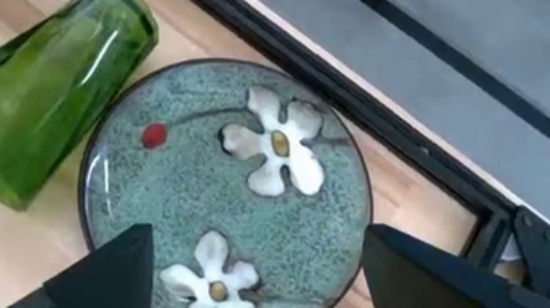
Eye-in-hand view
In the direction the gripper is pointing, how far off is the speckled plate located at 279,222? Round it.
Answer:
The speckled plate located at 279,222 is 0.22 meters ahead.
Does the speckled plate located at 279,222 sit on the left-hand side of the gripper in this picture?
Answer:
No.
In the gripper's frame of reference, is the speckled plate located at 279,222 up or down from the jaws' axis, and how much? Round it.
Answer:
It's 0.11 meters down.
